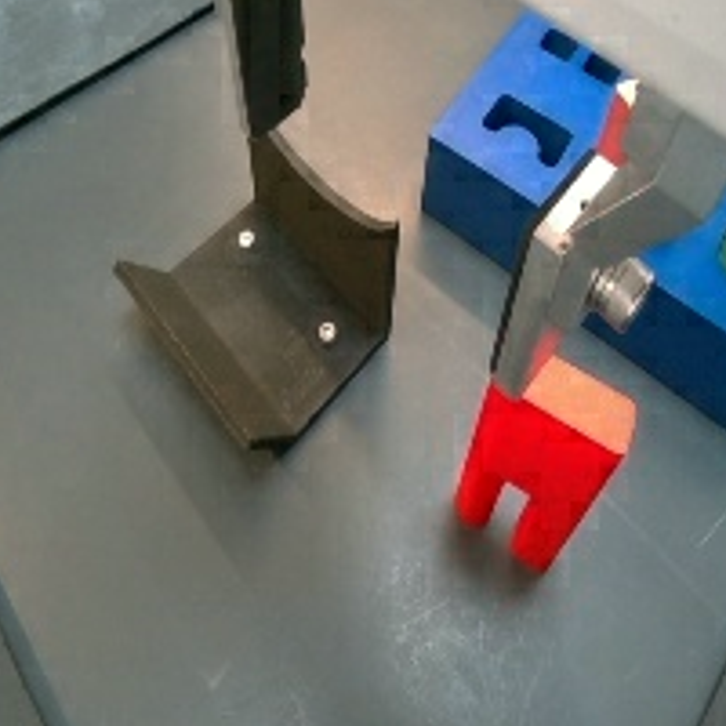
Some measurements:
Quick one: depth of the point at (x=404, y=172)? 0.402 m
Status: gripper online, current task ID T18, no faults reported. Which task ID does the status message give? The status message gives task ID T18.
How far from the camera would you say the dark curved fixture at (x=266, y=317) is? 0.338 m
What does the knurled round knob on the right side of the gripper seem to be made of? It seems to be made of shiny metal.
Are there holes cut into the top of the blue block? Yes, the top of the blue block has holes cut into it.
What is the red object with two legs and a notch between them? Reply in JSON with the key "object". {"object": "red two-legged block"}
